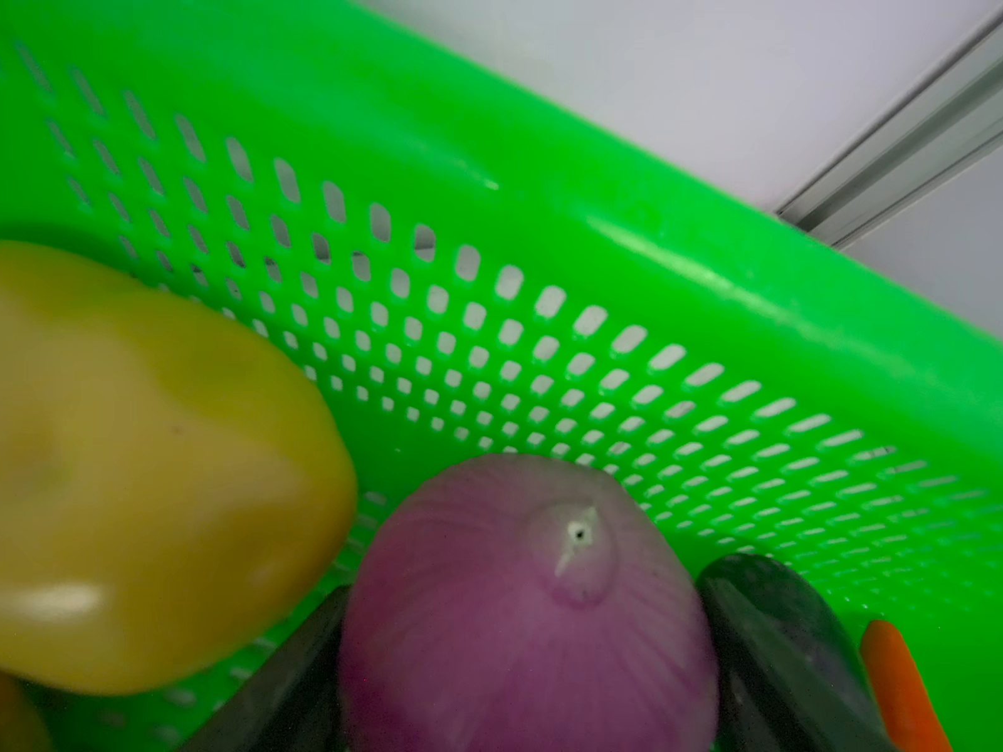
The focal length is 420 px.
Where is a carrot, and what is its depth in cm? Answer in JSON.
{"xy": [908, 714], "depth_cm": 12.3}
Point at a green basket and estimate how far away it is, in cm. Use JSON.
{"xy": [816, 382], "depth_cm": 7.4}
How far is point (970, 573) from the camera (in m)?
0.107
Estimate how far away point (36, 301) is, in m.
0.069
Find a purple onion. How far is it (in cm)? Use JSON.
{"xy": [528, 633], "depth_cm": 6.2}
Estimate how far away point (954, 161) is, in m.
0.188
